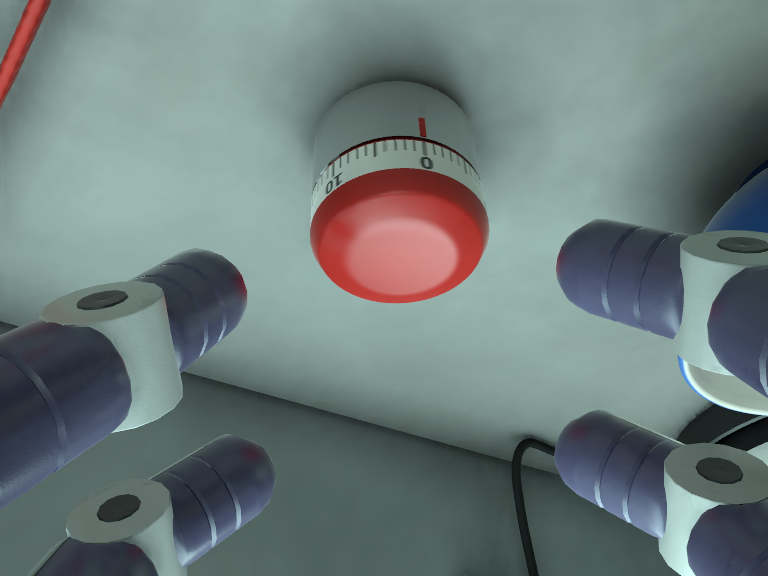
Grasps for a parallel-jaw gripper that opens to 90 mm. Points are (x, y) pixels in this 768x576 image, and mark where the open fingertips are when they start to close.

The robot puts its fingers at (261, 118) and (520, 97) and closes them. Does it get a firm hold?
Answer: No

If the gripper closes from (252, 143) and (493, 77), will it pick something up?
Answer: No

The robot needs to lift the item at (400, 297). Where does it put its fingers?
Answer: [[281, 202], [510, 186]]

